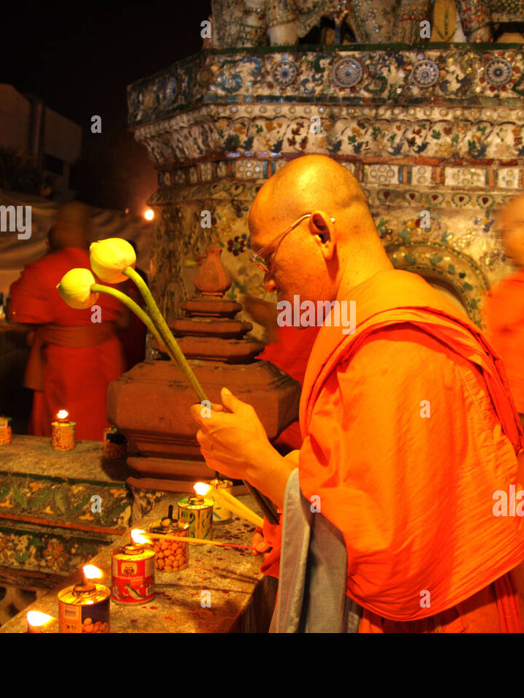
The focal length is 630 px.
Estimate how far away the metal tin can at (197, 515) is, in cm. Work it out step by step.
Edge pixels: (195, 496), (195, 538)
Physical span ≈ 13.1 cm
Span in pixels = 538 − 496 = 42 px
Depth = focal length × physical span / span in pixels = 630 × 13.1 / 42 = 196.5 cm
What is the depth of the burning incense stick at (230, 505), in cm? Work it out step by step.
Edge pixels: (208, 488), (263, 523)
Physical span ≈ 17.7 cm
Span in pixels = √((263 − 208)² + (523 − 488)²) = 65 px
Depth = focal length × physical span / span in pixels = 630 × 17.7 / 65 = 171.6 cm
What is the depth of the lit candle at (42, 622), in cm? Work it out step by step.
Edge pixels: (26, 620), (55, 620)
Physical span ≈ 6.4 cm
Span in pixels = 55 − 26 = 29 px
Depth = focal length × physical span / span in pixels = 630 × 6.4 / 29 = 139.0 cm
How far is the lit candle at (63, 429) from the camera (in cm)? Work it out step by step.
Edge pixels: (63, 409), (63, 450)
Physical span ≈ 18.5 cm
Span in pixels = 450 − 409 = 41 px
Depth = focal length × physical span / span in pixels = 630 × 18.5 / 41 = 284.3 cm
